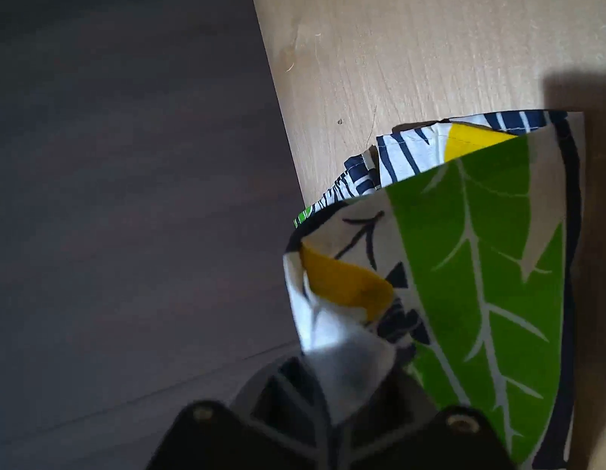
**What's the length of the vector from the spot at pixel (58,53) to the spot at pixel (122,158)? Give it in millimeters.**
approximately 281mm

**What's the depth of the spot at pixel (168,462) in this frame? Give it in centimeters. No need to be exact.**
approximately 6cm

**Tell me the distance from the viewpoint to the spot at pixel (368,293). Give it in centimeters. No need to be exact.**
approximately 11cm

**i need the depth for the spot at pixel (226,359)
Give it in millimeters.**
approximately 1136mm

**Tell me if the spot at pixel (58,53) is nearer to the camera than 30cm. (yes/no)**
no

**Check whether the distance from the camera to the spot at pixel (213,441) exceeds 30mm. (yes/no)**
yes

